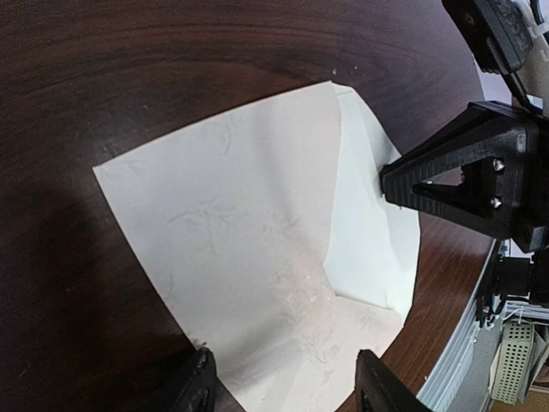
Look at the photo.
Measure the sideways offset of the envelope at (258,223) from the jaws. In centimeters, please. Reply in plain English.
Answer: The lateral offset of the envelope at (258,223) from the gripper fingertips is 1.0 centimeters to the left.
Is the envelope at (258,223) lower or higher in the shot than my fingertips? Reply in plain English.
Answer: The envelope at (258,223) is higher in the shot.
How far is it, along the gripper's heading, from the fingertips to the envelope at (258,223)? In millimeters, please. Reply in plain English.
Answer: The axial distance from the jaws to the envelope at (258,223) is 34 millimeters.
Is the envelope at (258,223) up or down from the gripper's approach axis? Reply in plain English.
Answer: To aim directly at the envelope at (258,223), the end effector must shift, in its own frame, up.
